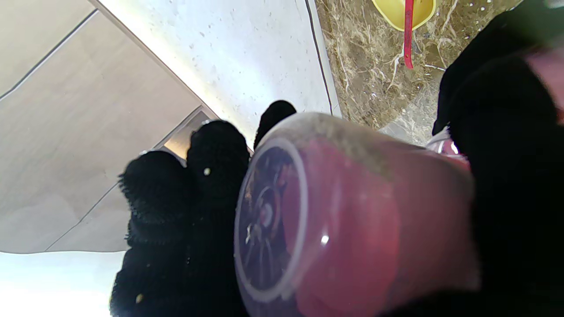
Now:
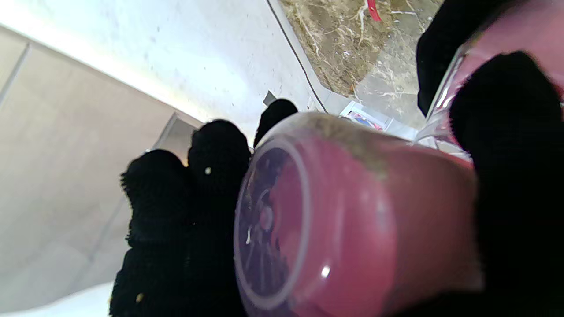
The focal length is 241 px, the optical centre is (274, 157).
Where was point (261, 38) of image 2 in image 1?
[298, 61]
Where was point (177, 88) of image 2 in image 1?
[210, 83]
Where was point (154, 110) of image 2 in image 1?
[184, 97]
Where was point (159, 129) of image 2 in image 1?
[182, 116]
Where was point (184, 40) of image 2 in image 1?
[229, 42]
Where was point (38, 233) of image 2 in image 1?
[43, 180]
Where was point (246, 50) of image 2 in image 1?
[282, 67]
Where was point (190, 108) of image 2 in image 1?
[215, 105]
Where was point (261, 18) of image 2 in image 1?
[303, 43]
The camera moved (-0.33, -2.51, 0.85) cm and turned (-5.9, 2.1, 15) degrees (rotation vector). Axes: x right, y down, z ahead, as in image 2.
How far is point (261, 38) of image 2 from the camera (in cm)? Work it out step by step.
Match in image 1: (298, 61)
Lens distortion: small
Without the rotation = (298, 61) rotated by (5.9, -2.1, -15) degrees = (260, 29)
Shift in y = 29 - 38 = -9 px, too small to triangulate
Estimated depth ≈ 55.3 cm
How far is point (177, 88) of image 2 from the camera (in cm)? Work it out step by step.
Match in image 1: (210, 83)
Lens distortion: small
Without the rotation = (210, 83) rotated by (5.9, -2.1, -15) degrees = (177, 76)
Shift in y = 76 - 88 = -12 px
Pixels from centre = 76 - 157 = -81 px
Depth = (focal length · move down - pixels from centre · move ahead) / shift = (241 · (-2.51) - (-81) · 0.85) / (-12) = (-604.91 - (-68.85)) / (-12) = -536.06 / (-12) = 44.7 cm
